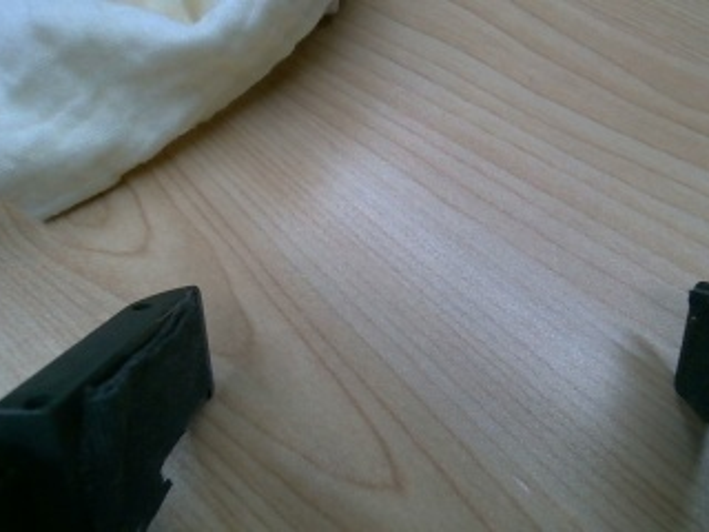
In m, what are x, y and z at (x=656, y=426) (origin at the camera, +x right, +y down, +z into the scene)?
(0.058, 0.031, 0.086)

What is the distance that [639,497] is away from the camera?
8.1 cm

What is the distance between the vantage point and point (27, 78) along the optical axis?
10.5cm

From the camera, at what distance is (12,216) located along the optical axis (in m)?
0.120

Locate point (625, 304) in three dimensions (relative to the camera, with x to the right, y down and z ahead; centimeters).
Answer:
(5.8, 0.8, 9.7)

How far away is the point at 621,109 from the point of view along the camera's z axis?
12.1 cm

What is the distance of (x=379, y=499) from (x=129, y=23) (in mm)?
105

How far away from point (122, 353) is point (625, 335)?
9.1 centimetres

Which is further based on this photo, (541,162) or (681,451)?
(541,162)

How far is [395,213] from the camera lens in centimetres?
11.2

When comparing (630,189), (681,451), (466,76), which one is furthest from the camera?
(466,76)

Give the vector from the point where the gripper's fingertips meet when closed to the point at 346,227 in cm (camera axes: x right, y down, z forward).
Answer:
(-2.1, -1.7, 0.0)

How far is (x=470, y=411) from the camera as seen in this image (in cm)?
9.0

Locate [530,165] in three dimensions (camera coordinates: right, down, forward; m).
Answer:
(0.044, -0.025, 0.115)

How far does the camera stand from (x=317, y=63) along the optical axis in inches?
5.38

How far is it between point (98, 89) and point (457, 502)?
0.111m

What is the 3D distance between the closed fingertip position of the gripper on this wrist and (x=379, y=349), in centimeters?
2.1

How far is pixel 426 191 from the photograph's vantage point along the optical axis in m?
0.114

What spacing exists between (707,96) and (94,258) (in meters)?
0.160

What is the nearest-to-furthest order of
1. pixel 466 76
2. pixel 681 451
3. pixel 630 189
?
1. pixel 681 451
2. pixel 630 189
3. pixel 466 76

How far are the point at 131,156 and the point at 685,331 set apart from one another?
0.122 m

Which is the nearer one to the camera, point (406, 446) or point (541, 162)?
point (406, 446)

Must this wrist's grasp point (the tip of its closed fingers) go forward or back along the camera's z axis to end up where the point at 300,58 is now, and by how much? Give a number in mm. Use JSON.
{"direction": "forward", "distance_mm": 27}

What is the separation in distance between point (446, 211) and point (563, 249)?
0.091 ft

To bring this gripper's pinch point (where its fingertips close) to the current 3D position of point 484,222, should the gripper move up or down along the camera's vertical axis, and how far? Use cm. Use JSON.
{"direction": "up", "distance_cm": 1.9}

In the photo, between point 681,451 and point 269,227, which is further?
point 269,227

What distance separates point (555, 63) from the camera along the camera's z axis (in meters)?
0.131
